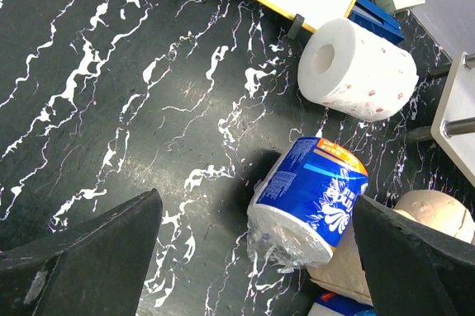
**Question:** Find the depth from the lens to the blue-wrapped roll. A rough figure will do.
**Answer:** 32 centimetres or so.

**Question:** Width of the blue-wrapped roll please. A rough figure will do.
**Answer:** Roughly 11 centimetres.

